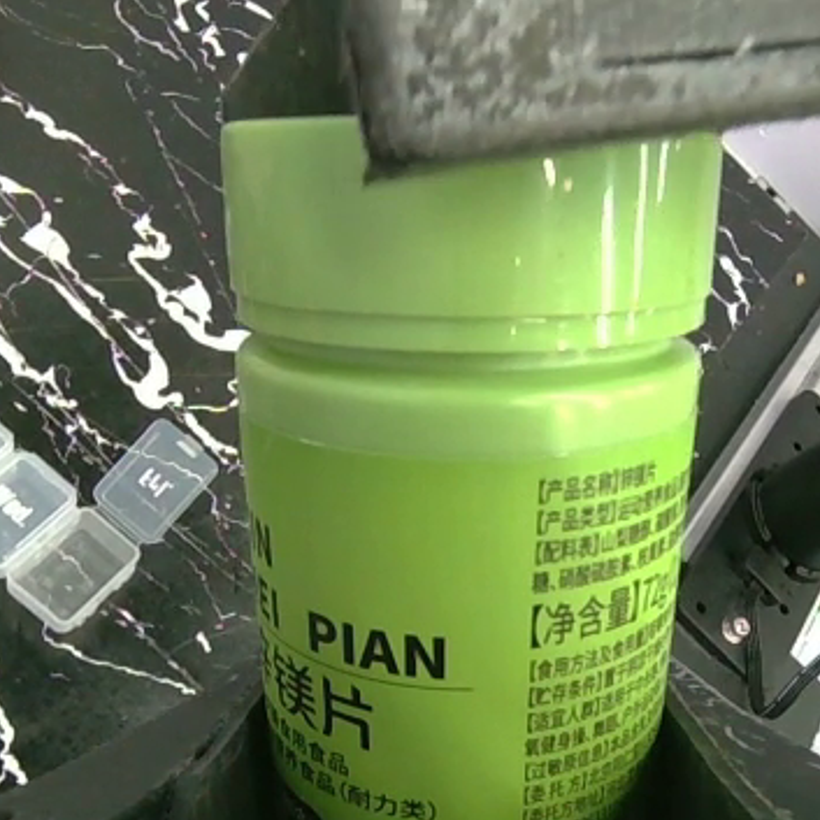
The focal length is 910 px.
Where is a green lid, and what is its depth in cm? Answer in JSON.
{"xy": [572, 249], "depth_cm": 7.3}
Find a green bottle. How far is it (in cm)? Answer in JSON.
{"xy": [468, 368], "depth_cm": 7.7}
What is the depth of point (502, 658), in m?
0.09
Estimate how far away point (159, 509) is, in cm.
32.1
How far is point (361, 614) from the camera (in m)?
0.09
